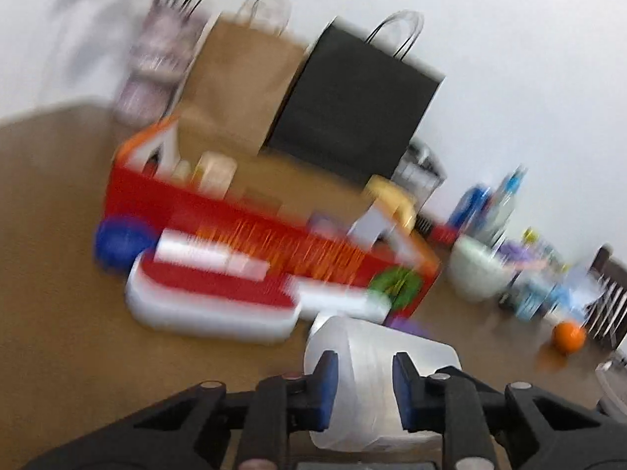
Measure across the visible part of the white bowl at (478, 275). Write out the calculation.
Physical span ≈ 10.8 cm
Edges: (451, 253), (501, 292)
Apparent span = sqrt((501 - 451)^2 + (292 - 253)^2) = 63 px
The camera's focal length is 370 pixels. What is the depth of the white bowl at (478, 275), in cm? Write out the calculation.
Distance from the camera = focal length * physical span / apparent span = 370 * 10.8 / 63 = 63.4 cm
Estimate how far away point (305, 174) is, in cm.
51.5
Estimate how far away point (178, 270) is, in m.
0.235
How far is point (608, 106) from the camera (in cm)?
87.8
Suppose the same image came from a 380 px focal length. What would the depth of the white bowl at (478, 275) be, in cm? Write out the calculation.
Distance from the camera = focal length * physical span / apparent span = 380 * 10.8 / 63 = 65.1 cm
